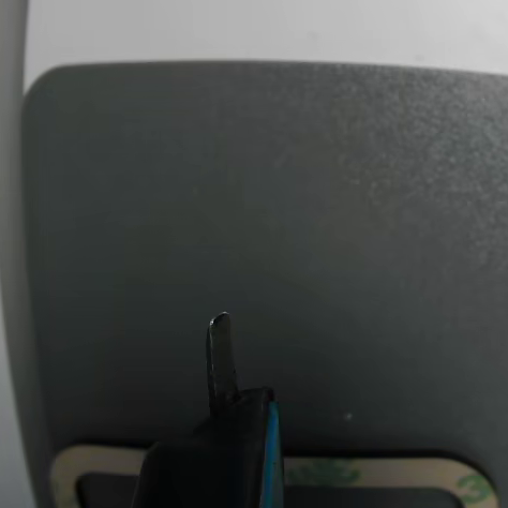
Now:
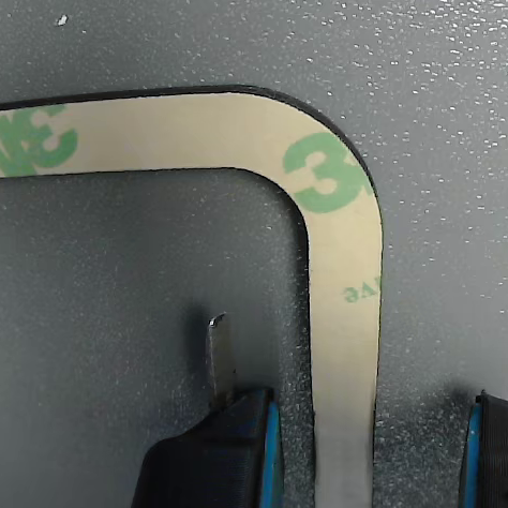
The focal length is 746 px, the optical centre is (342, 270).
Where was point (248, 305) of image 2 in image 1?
out of view
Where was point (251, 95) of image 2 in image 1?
[439, 460]
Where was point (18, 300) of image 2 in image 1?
out of view
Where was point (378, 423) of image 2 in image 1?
out of view
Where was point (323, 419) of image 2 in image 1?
out of view
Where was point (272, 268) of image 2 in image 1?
out of view
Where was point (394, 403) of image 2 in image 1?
out of view
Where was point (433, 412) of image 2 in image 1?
out of view
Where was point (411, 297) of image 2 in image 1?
out of view
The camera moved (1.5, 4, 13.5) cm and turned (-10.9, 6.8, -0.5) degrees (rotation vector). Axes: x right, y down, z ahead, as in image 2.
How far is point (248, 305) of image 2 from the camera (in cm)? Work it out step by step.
Same point in image 1: out of view, so can't triangulate
Estimated depth ~ 12.0 cm
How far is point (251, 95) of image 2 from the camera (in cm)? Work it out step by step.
Same point in image 1: (439, 460)
Lens distortion: too large to triangulate
Estimated depth ~ 9.8 cm
